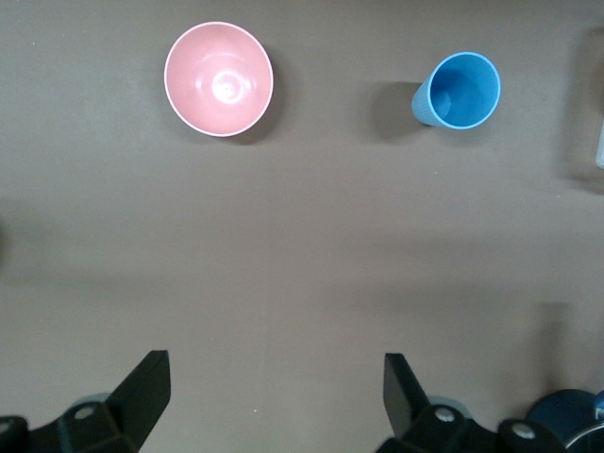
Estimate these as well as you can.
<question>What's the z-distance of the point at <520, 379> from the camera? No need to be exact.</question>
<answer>59cm</answer>
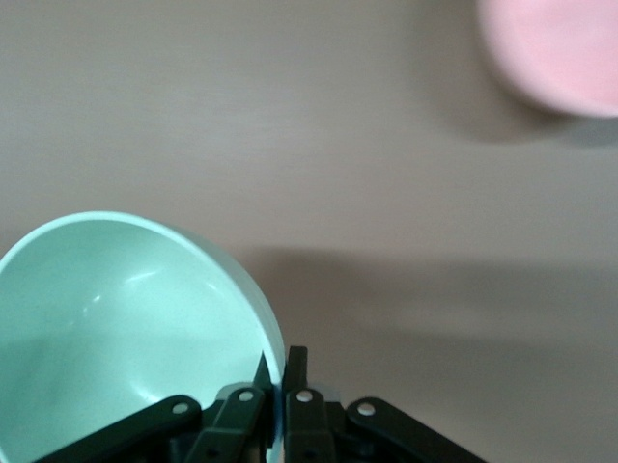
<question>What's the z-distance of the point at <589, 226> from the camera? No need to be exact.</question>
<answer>25cm</answer>
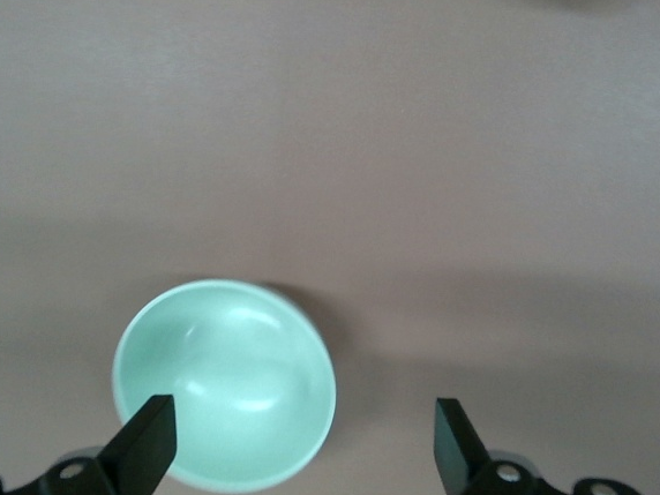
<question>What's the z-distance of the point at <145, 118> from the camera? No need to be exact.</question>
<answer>30cm</answer>
